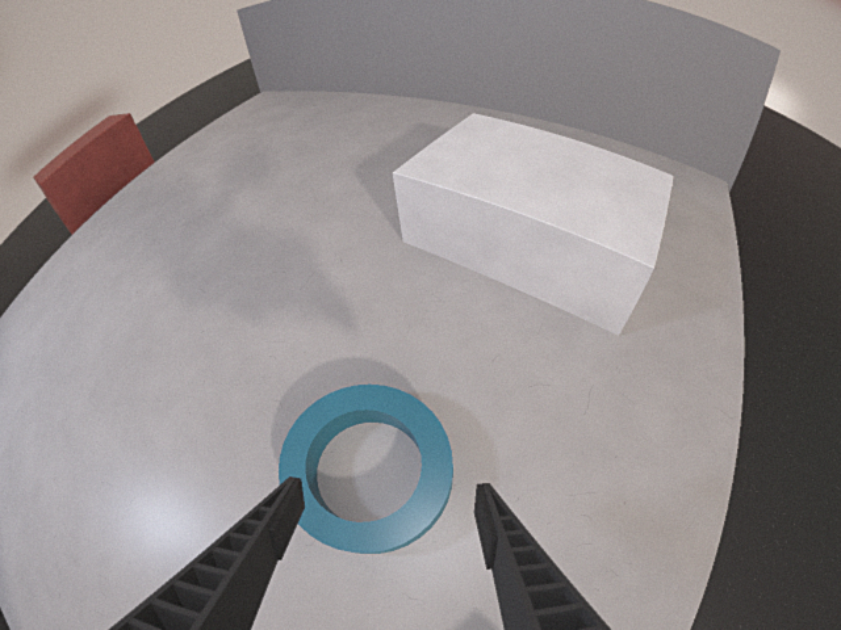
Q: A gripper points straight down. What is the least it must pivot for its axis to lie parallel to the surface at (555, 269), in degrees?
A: 0 deg
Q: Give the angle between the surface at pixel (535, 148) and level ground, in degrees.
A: 0 deg
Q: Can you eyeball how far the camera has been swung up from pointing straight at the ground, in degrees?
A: 37 deg
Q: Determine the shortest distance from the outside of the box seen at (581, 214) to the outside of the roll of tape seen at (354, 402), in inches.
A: 5.5 inches
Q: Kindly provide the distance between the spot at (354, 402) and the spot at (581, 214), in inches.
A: 8.4 inches
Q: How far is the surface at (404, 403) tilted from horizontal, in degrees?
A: 0 deg
